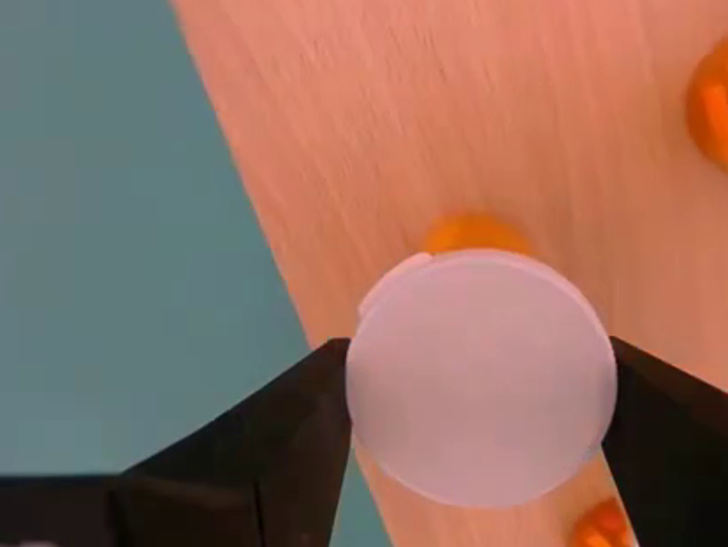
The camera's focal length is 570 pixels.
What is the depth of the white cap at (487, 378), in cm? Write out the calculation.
Physical size ≈ 4.3 cm
Opposite edges: (347, 378), (614, 378)
Size in the image = 614 − 347 = 267 px
Depth = focal length × physical size / size in the image = 570 × 4.3 / 267 = 9.2 cm
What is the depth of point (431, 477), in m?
0.094
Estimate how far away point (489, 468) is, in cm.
9.3
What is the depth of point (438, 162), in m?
0.154
